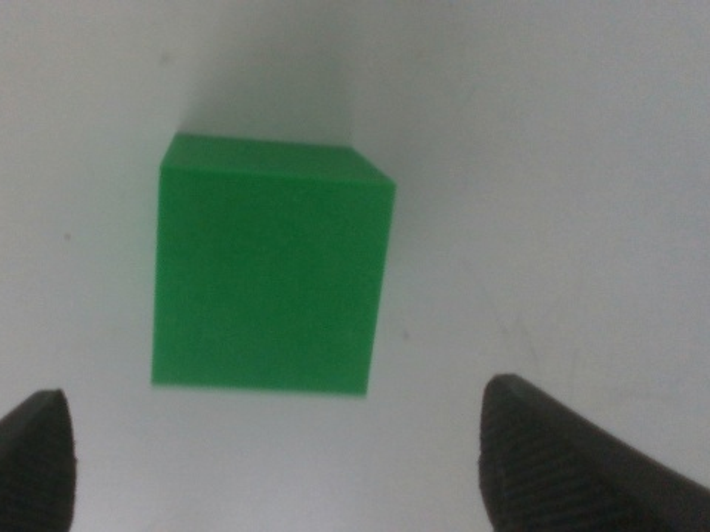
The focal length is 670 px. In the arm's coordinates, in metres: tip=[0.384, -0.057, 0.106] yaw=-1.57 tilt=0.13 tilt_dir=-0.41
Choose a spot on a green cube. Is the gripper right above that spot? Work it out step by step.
Green cube: at (275, 207)
Spot straight below the gripper: (275, 363)
Offset right in the image ≈ 0.002 m
Offset up in the image ≈ 0.035 m
Image right, in the arm's axes = (cos(yaw), sin(yaw)) = (cos(-1.57), sin(-1.57)) = (0.001, -1.000)
Image up, in the arm's axes = (-sin(yaw), cos(yaw)) = (1.000, 0.001)
Move = offset right × image right + offset up × image up = 0.002 × (0.001, -1.000) + 0.035 × (1.000, 0.001) = (0.035, -0.002) m
Goal = tip + move = (0.384, -0.057) + (0.035, -0.002) = (0.419, -0.059) m
Length of the move = √(0.035² + (-0.002)²) = 0.035 m
Lined up (within 0.02 m)? 0.035 ≥ 0.02, so no
